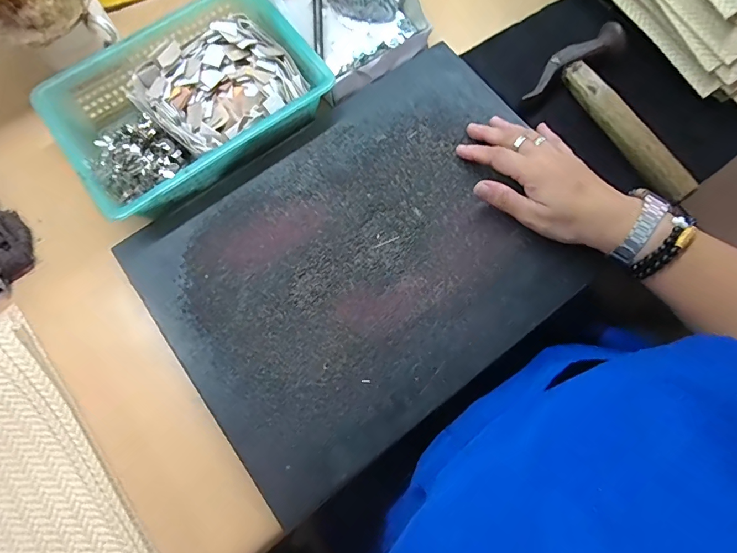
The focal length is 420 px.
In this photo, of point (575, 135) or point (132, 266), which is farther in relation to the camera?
point (575, 135)

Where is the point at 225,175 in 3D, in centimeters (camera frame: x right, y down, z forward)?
(-14.8, -10.5, 43.1)

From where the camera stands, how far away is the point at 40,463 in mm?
347

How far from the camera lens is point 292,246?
1.293 feet

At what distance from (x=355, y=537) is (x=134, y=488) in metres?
0.307

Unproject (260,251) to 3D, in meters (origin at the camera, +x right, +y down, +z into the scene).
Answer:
(-0.102, -0.024, 0.393)

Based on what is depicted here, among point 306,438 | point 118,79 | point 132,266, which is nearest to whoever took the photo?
point 306,438

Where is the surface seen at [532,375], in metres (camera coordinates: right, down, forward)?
(0.138, 0.084, 0.349)

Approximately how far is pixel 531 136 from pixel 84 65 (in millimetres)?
436

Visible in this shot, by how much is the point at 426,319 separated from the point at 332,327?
0.084 m

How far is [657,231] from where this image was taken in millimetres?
335

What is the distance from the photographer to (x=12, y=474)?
34.5 centimetres

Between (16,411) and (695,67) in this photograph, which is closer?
(16,411)

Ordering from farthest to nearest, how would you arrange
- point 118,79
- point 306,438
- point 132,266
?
point 118,79 → point 132,266 → point 306,438

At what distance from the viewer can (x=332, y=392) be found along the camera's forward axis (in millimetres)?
356

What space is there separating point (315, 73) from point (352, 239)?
0.169m

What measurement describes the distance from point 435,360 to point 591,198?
0.625 ft

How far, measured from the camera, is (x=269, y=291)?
38.3cm

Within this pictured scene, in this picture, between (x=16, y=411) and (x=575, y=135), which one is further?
(x=575, y=135)

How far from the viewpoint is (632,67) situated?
444mm

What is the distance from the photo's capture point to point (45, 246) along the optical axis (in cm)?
41.7

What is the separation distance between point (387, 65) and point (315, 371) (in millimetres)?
327

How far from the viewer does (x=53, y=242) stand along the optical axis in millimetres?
418
